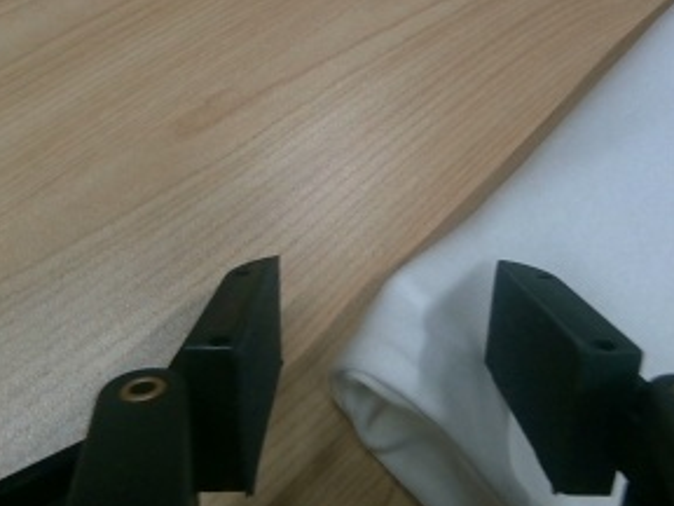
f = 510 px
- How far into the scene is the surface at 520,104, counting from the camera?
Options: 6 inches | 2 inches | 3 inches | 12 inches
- 6 inches
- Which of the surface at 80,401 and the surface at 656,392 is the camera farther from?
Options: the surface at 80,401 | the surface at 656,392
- the surface at 80,401
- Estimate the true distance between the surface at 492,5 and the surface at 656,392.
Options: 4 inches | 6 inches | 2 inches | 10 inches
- 6 inches
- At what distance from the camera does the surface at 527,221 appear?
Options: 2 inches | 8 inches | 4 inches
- 4 inches
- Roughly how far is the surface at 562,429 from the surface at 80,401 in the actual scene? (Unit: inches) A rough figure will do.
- 3 inches
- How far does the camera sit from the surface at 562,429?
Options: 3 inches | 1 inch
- 3 inches
